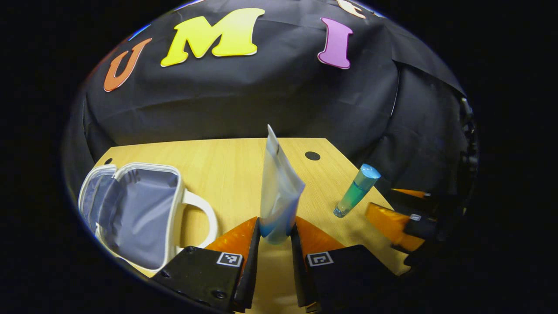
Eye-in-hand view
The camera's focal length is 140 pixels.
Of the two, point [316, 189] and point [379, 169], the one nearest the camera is point [316, 189].
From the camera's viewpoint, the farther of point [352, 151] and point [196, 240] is point [352, 151].
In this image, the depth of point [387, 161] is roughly 57.2 cm.
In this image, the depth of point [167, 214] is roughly 19.5 cm.
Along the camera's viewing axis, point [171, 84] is 30.0 cm out.
